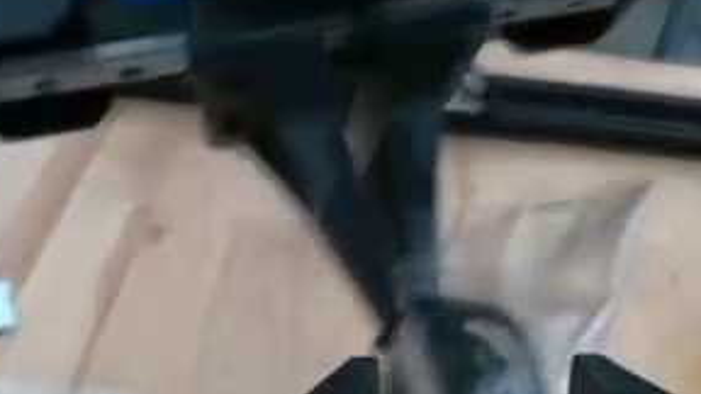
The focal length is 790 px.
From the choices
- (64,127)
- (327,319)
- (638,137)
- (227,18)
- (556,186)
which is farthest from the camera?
(638,137)

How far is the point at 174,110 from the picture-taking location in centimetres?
56.8

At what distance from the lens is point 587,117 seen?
1.934 ft

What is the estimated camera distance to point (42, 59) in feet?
0.62

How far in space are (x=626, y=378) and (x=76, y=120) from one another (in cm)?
17.2

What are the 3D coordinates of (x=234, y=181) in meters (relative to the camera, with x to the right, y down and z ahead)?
(-0.072, -0.009, 0.503)

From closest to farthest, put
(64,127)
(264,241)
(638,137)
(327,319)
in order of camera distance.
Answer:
(64,127) → (327,319) → (264,241) → (638,137)

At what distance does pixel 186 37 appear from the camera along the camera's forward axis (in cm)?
19.5

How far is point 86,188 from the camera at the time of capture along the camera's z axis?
1.580 feet

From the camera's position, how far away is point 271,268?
43.4 centimetres

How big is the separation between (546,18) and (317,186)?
0.290 feet

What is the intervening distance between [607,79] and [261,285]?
1.311 feet

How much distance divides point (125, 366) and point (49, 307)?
0.06 metres

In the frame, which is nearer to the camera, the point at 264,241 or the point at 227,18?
the point at 227,18

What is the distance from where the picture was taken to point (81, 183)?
0.48 metres

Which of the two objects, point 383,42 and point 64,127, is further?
point 64,127

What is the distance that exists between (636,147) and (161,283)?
365mm

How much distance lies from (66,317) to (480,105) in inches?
12.87

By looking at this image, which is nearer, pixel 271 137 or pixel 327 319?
pixel 271 137

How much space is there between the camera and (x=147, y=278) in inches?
16.42

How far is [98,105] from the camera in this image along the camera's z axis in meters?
0.22

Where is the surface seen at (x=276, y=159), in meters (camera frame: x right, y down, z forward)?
(-0.018, -0.009, 0.195)

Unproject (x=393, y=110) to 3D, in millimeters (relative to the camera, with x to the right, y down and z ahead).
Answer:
(11, -21, 193)
